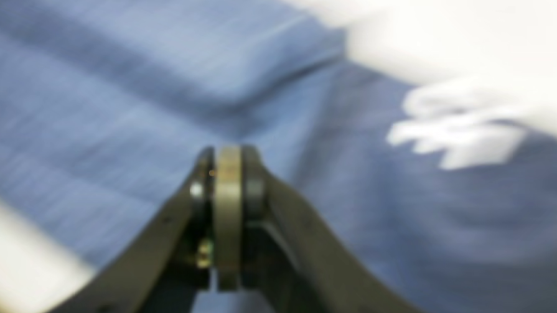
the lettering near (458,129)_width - 6 centimeters
